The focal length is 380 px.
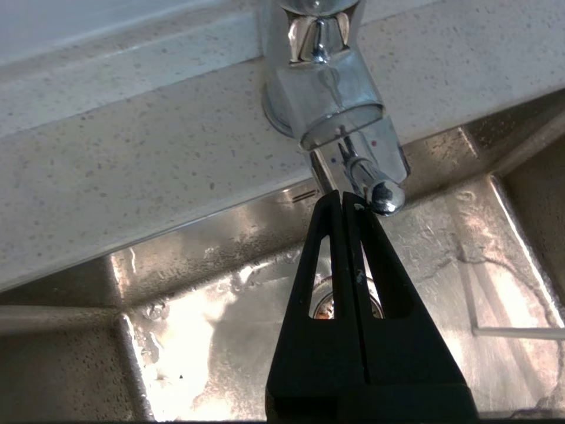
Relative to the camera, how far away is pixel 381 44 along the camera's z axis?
0.243 metres

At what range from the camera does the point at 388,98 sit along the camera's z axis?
23.7 cm

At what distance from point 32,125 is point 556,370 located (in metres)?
0.492

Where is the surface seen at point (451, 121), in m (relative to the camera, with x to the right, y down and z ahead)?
(0.106, -0.057, 0.233)

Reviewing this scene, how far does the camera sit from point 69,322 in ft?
1.097

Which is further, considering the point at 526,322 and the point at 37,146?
the point at 526,322

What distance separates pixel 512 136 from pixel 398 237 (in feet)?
0.516

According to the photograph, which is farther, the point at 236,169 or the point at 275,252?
the point at 275,252

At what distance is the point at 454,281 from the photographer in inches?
15.64

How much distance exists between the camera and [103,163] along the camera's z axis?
0.763 feet

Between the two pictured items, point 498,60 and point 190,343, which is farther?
point 190,343

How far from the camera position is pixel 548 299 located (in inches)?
14.96

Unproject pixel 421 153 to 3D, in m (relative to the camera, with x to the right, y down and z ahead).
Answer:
(0.098, -0.041, 0.265)

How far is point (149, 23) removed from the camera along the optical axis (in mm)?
218

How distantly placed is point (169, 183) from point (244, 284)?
0.200 m

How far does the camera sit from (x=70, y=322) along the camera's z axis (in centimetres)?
33.6

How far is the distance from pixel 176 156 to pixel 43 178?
76 millimetres
